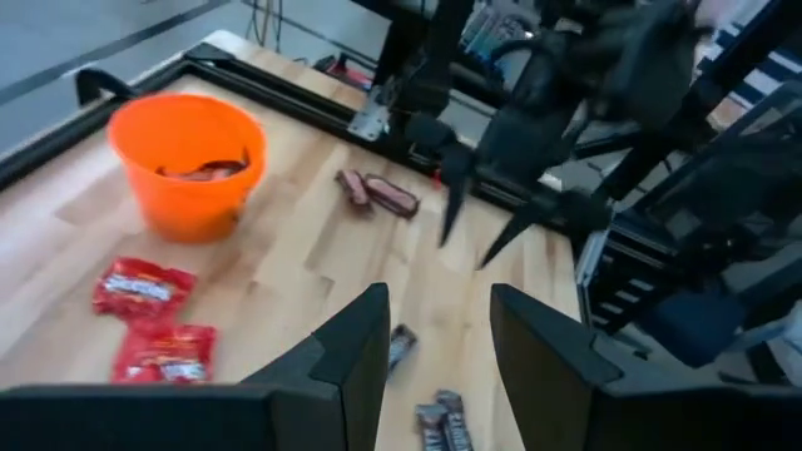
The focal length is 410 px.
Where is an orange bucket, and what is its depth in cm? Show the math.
Location: (177, 132)
Edge pixels: (168, 94), (229, 234)
Size in the image = √((229 − 168)² + (234 − 94)²) = 153 px
True size ≈ 16.9 cm
Depth = focal length × true size / size in the image = 410 × 16.9 / 153 = 45.3 cm
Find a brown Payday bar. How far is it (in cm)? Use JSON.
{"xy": [449, 400], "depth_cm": 44.1}
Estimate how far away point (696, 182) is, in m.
1.38
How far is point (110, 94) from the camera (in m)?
0.56
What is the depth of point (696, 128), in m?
0.56
